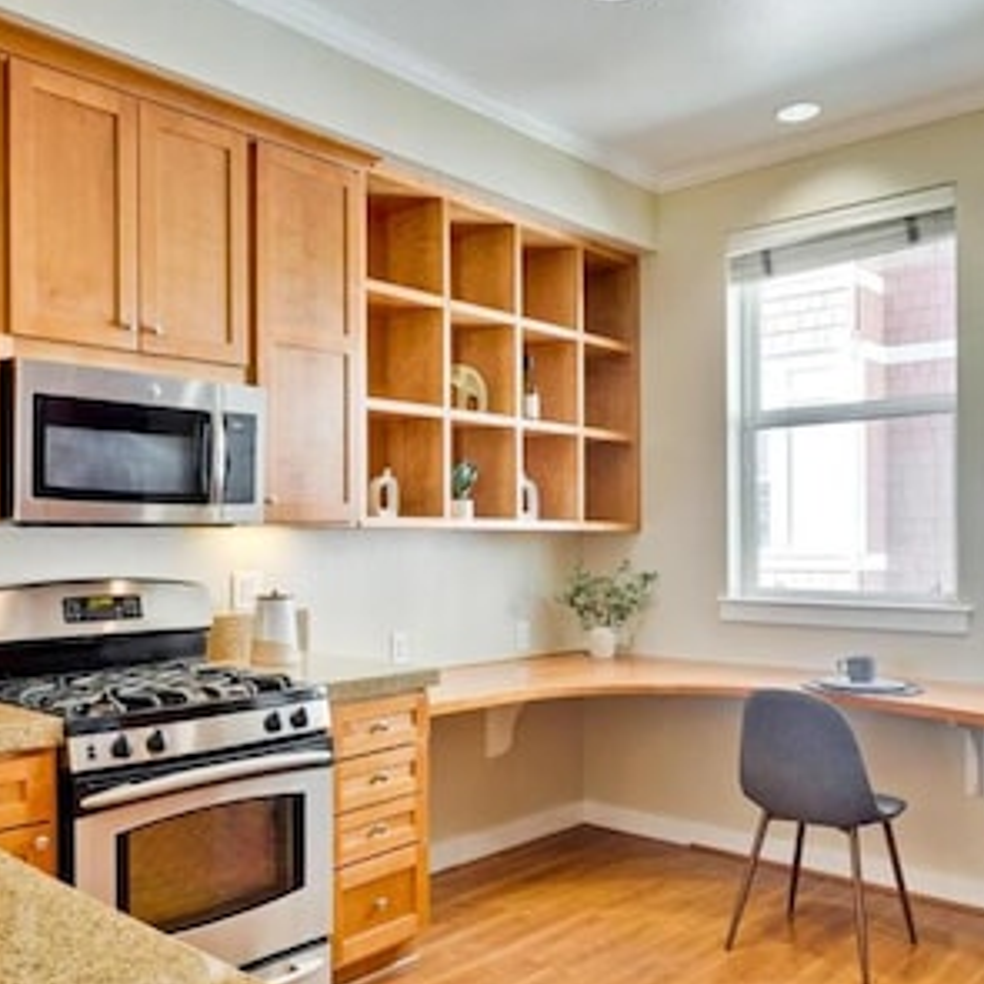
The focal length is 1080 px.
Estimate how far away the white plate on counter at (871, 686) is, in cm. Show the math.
Edge pixels: (807, 684), (921, 688)
Physical span ≈ 38.5 cm
Span in the image = sqrt((921 - 807)^2 + (688 - 684)^2) = 114 px
Depth = focal length * physical span / span in the image = 1080 * 38.5 / 114 = 364.7 cm
